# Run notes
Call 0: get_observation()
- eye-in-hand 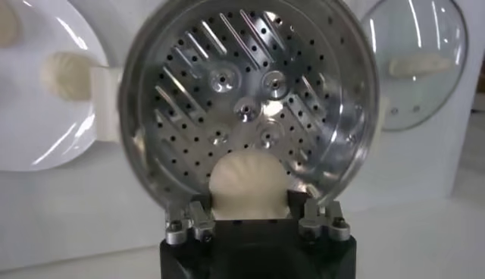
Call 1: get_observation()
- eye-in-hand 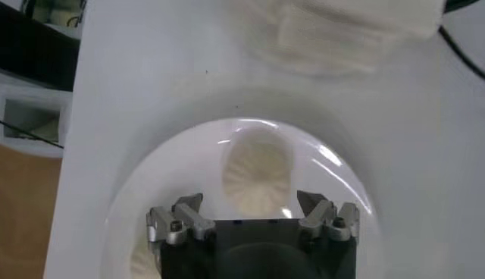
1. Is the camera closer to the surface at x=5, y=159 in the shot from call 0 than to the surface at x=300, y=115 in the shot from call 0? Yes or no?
No
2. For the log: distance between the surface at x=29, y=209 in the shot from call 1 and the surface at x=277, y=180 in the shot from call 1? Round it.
Straight-line distance, the surface at x=29, y=209 in the shot from call 1 to the surface at x=277, y=180 in the shot from call 1: 45 inches.
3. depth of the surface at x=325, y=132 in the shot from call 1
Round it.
The surface at x=325, y=132 in the shot from call 1 lies at roughly 13 inches from the camera.
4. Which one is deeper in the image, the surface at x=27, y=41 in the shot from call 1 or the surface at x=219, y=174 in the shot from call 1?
Between the surface at x=219, y=174 in the shot from call 1 and the surface at x=27, y=41 in the shot from call 1, the more distant from the lens is the surface at x=27, y=41 in the shot from call 1.
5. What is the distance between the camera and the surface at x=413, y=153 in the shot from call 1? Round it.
From the look of it, the surface at x=413, y=153 in the shot from call 1 is 13 inches from the camera.
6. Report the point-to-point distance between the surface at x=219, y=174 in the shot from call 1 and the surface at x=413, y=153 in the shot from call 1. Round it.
Measured point to point, the surface at x=219, y=174 in the shot from call 1 and the surface at x=413, y=153 in the shot from call 1 are 10 inches apart.
